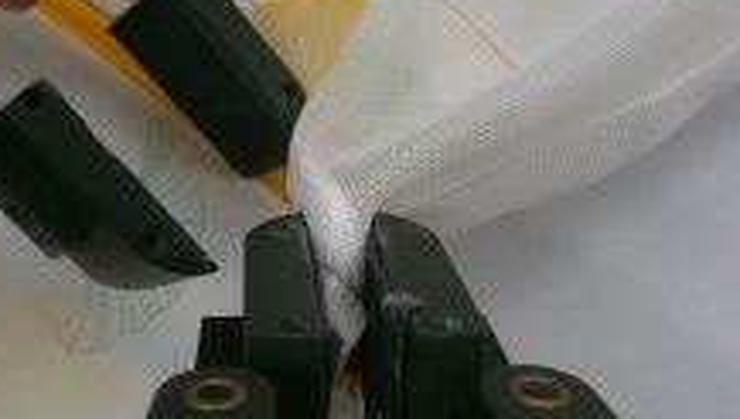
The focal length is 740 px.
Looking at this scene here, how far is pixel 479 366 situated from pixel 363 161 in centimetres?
4.0

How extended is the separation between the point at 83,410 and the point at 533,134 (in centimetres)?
11.5

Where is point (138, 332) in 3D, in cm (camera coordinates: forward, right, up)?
(16.9, -5.5, -2.9)

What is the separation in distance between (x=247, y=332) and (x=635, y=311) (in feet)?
0.365

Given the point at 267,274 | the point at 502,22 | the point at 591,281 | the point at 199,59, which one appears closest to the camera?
the point at 267,274

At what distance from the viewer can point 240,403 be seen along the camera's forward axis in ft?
0.218

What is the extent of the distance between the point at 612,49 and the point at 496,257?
0.188 feet

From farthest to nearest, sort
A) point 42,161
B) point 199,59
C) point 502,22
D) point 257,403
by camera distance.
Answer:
1. point 502,22
2. point 199,59
3. point 42,161
4. point 257,403

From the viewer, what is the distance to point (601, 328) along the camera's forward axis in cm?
16.1

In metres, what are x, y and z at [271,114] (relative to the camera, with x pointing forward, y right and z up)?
(0.128, -0.017, 0.016)

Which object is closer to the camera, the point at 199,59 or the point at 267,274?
the point at 267,274

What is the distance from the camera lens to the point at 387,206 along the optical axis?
108 mm

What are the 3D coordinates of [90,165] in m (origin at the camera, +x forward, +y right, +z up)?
(0.113, -0.044, 0.007)

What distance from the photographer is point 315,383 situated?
7.5 centimetres

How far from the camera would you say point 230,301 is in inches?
6.72

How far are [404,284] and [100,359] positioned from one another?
10.8 cm

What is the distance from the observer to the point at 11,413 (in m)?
0.163

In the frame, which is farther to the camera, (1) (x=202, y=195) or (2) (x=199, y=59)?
(1) (x=202, y=195)

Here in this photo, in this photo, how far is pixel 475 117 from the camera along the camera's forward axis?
0.112 meters

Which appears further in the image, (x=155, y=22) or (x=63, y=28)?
(x=63, y=28)

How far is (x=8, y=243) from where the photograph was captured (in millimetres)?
183

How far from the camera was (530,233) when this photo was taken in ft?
0.564
